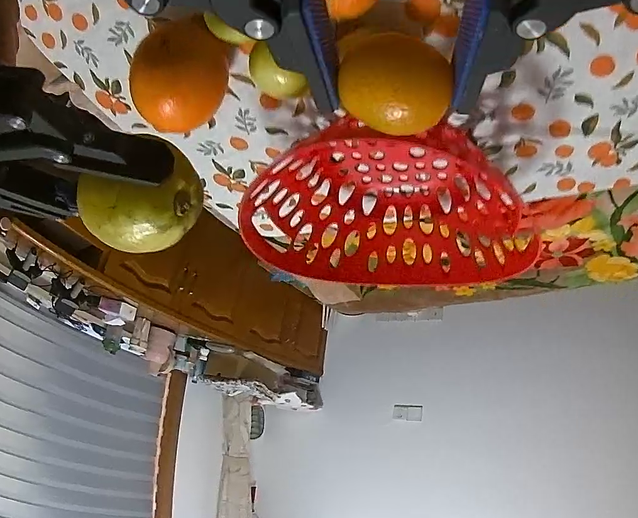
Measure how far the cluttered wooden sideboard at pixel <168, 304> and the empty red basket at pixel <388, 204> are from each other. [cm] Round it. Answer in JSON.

{"answer_cm": 136}

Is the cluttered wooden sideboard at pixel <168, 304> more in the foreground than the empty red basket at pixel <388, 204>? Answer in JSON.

{"answer": false}

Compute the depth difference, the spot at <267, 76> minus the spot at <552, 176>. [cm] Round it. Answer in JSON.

{"answer_cm": -9}

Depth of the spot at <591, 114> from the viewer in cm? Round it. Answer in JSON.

{"answer_cm": 24}

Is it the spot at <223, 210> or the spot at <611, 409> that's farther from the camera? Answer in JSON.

{"answer": "spot at <611, 409>"}

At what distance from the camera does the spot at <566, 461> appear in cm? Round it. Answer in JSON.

{"answer_cm": 147}

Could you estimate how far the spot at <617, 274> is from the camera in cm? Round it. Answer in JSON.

{"answer_cm": 103}

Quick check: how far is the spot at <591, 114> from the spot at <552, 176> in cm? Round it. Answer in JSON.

{"answer_cm": 9}

